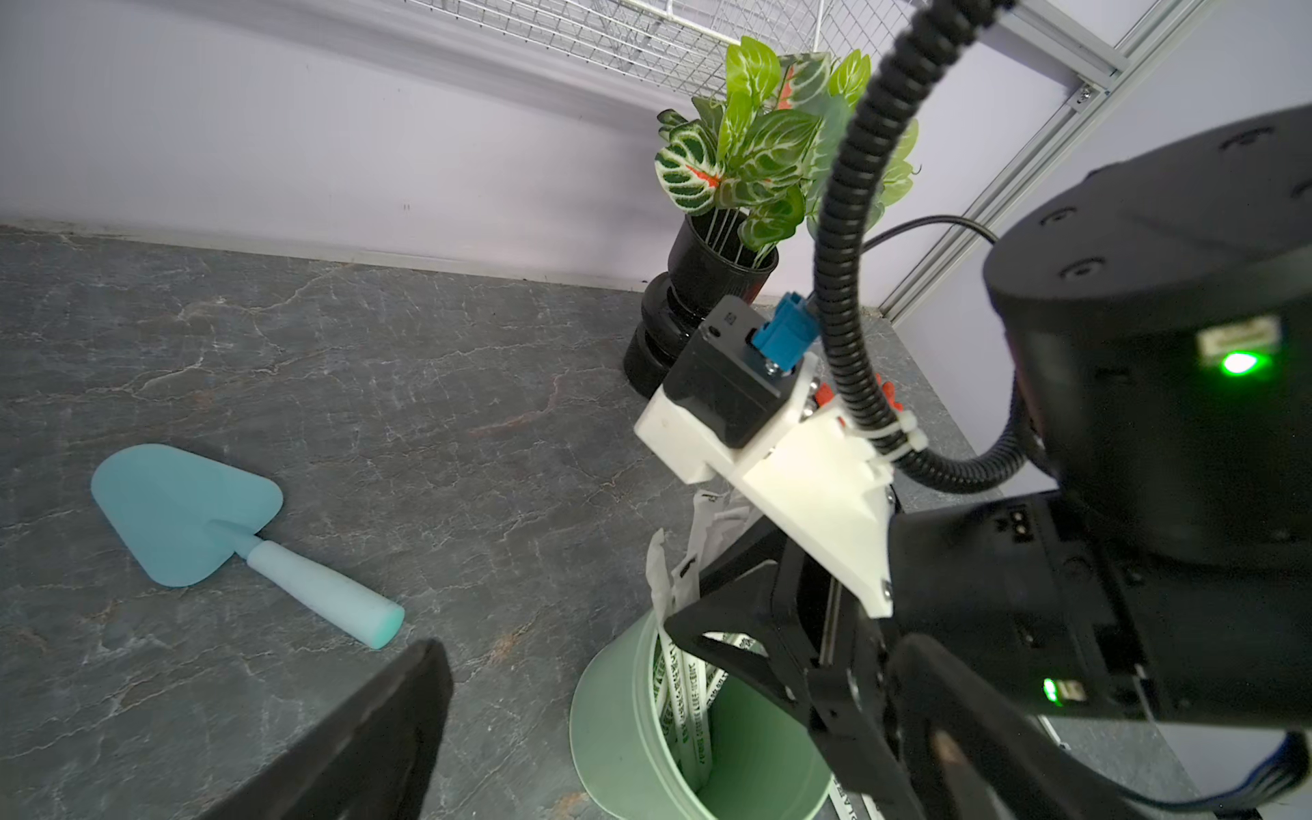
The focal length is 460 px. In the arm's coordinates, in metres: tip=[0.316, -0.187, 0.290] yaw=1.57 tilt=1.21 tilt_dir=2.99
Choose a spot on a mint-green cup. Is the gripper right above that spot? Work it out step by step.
Mint-green cup: pixel (639, 773)
Where the gripper would land: (497, 776)
Offset right in the image: about 0.053 m
Offset up in the image: about -0.005 m
Image right, in the arm's axes = (cos(yaw), sin(yaw)) = (cos(1.57), sin(1.57)) = (0.001, 1.000)
Image up, in the arm's axes = (-sin(yaw), cos(yaw)) = (-1.000, 0.001)
Move = offset right * image right + offset up * image up = 0.053 * (0.001, 1.000) + (-0.005) * (-1.000, 0.001) = (0.005, 0.053) m
New position = tip + move = (0.316, -0.187) + (0.005, 0.053) = (0.321, -0.134) m
Distance to move = sqrt(0.005^2 + 0.053^2) = 0.053 m
Lined up (within 0.02 m)? 0.053 >= 0.02, so no
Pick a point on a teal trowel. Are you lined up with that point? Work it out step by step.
Teal trowel: pixel (188, 508)
Where the gripper would land: (497, 776)
Offset right in the image: about -0.224 m
Offset up in the image: about 0.125 m
Image right, in the arm's axes = (cos(yaw), sin(yaw)) = (cos(1.57), sin(1.57)) = (0.001, 1.000)
Image up, in the arm's axes = (-sin(yaw), cos(yaw)) = (-1.000, 0.001)
Move = offset right * image right + offset up * image up = -0.224 * (0.001, 1.000) + 0.125 * (-1.000, 0.001) = (-0.125, -0.224) m
New position = tip + move = (0.316, -0.187) + (-0.125, -0.224) = (0.191, -0.411) m
Distance to move = sqrt((-0.125)^2 + (-0.224)^2) = 0.257 m
Lined up (within 0.02 m)? 0.257 >= 0.02, so no
